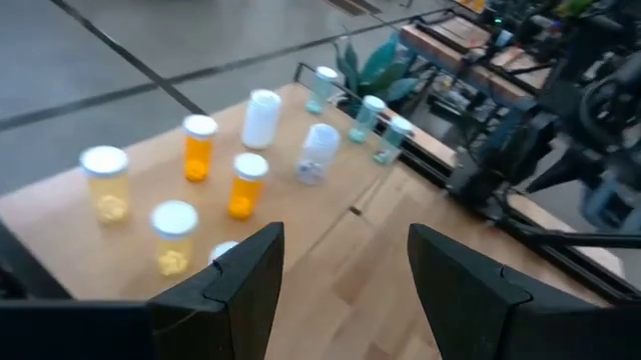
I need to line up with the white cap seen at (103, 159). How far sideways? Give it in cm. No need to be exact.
left 16 cm

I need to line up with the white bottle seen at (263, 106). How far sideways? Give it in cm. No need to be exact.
left 7 cm

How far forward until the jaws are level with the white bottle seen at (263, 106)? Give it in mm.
approx. 251 mm

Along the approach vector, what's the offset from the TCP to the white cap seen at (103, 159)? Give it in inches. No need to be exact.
approx. 4 in

